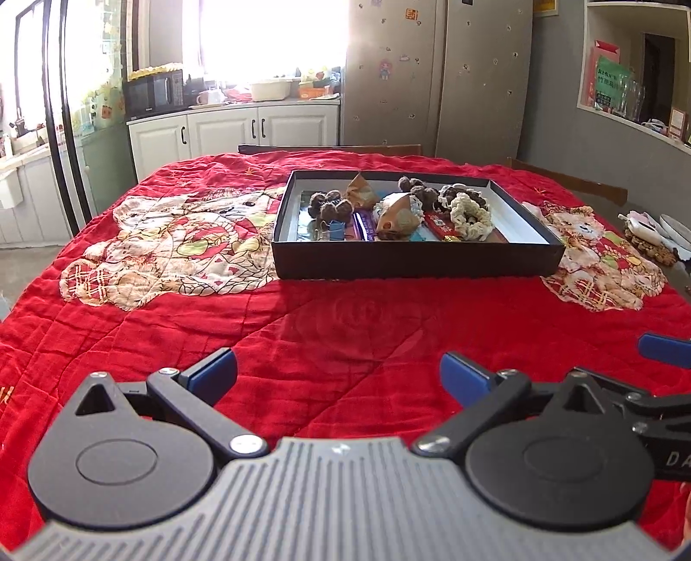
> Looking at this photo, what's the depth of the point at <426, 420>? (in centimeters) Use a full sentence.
From where the picture was taken, the point at <426, 420> is about 18.4 cm away.
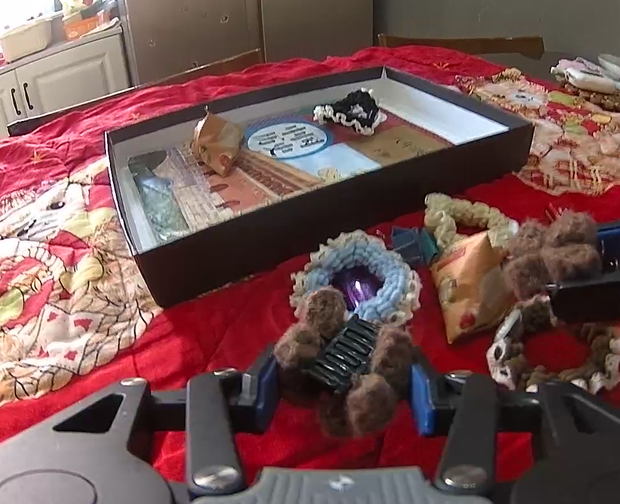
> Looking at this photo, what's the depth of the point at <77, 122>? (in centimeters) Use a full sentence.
From where the picture was taken, the point at <77, 122> is about 49.9 cm away.
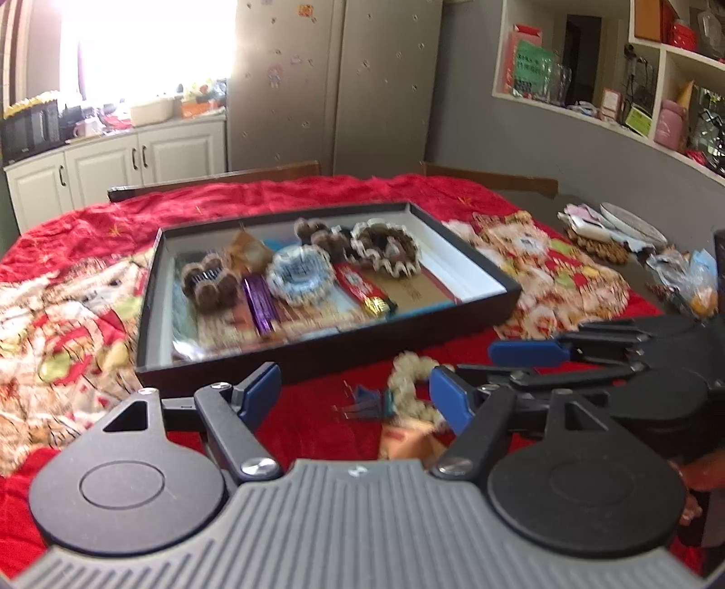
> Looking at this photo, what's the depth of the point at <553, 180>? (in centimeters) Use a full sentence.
From where the picture was taken, the point at <553, 180> is about 86.5 cm away.
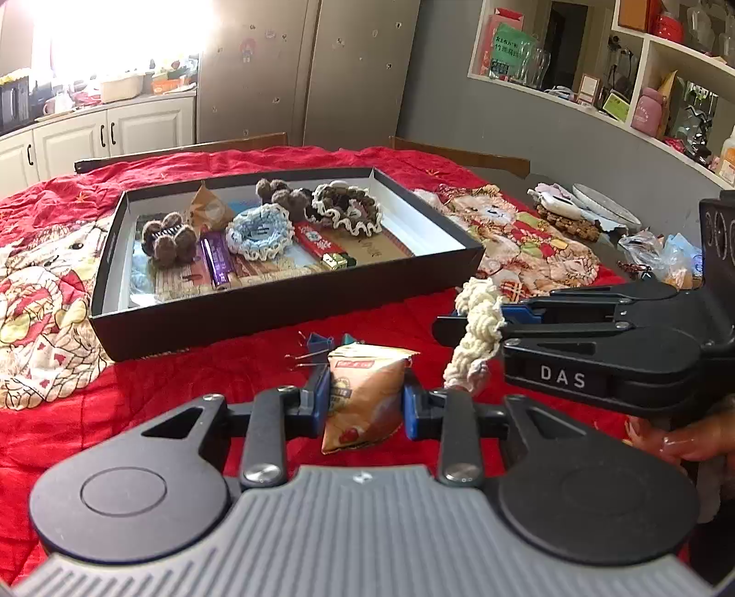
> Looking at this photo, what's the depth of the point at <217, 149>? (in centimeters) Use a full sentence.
From where the picture was taken, the point at <217, 149> is about 60.4 cm away.
